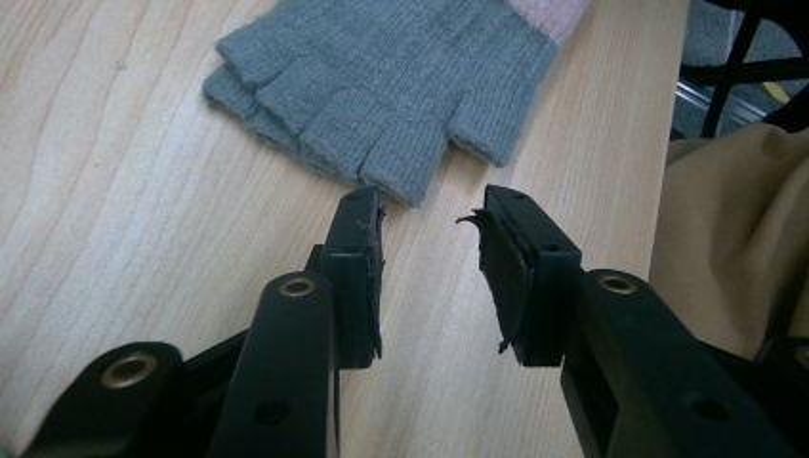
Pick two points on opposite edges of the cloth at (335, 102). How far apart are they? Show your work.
Actual size ≈ 12.9 cm
Opposite edges: (212, 102), (531, 102)
Size in the image = 531 − 212 = 319 px
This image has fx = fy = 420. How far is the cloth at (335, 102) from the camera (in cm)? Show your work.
Depth = focal length × actual size / size in the image = 420 × 12.9 / 319 = 17.0 cm
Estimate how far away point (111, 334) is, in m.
0.13
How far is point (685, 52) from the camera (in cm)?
101.9
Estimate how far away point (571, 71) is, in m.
0.20
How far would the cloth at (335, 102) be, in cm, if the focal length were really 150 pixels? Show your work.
Depth = focal length × actual size / size in the image = 150 × 12.9 / 319 = 6.1 cm
